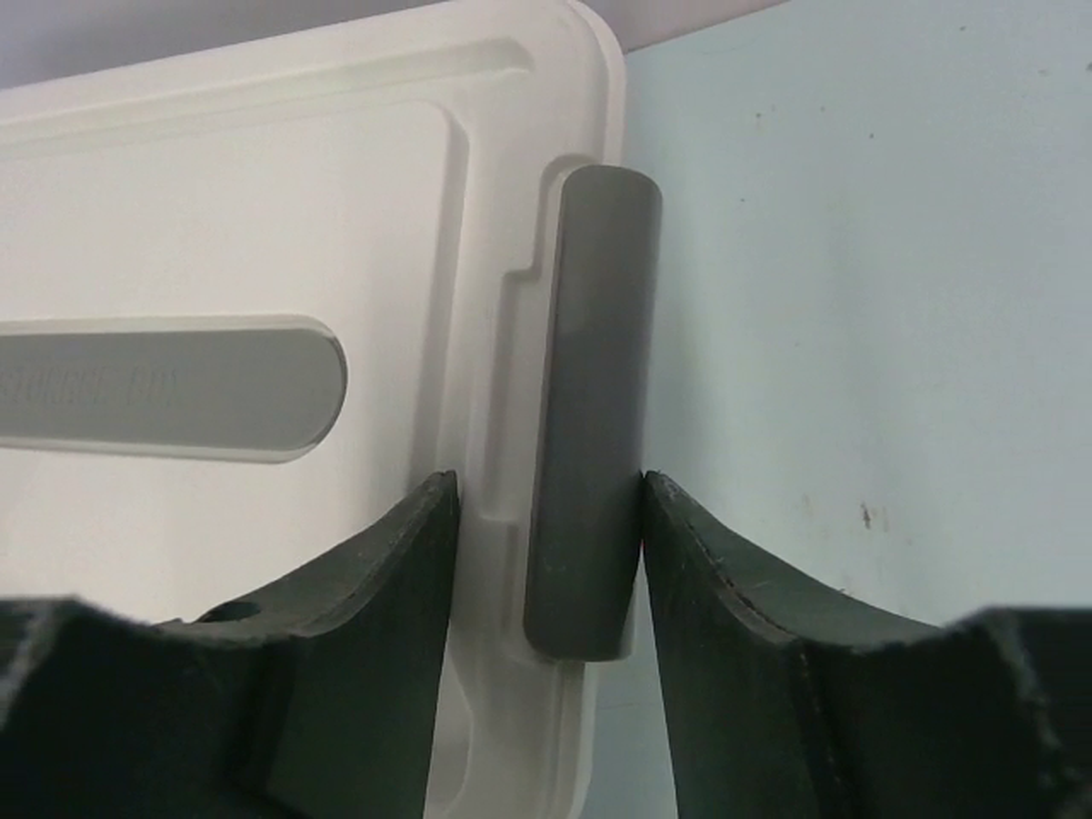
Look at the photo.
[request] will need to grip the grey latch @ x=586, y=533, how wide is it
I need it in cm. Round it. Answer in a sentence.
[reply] The physical width of the grey latch @ x=586, y=533 comes out to 2 centimeters.
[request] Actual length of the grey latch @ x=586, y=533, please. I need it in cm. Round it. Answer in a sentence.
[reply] The overall length of the grey latch @ x=586, y=533 works out to 10 centimeters.
